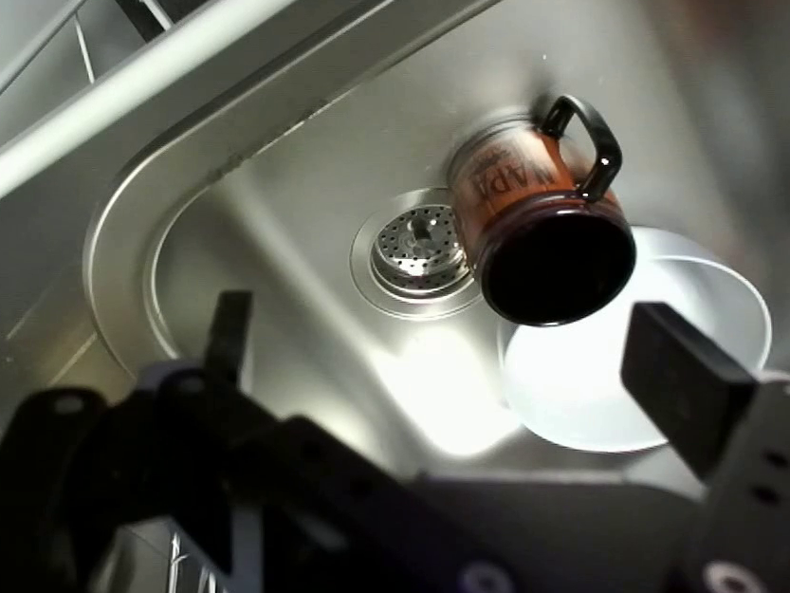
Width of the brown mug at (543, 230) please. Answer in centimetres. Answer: Somewhere near 8.5cm.
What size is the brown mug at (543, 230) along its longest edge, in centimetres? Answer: My estimate is 13.0cm.
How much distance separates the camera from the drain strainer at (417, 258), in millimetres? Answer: 495mm from the camera.
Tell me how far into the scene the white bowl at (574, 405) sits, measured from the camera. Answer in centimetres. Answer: That's 53.4cm.
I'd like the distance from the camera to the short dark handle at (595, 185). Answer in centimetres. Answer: Around 38.2cm.
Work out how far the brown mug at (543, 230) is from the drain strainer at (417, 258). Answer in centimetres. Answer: Best guess: 11.9cm.
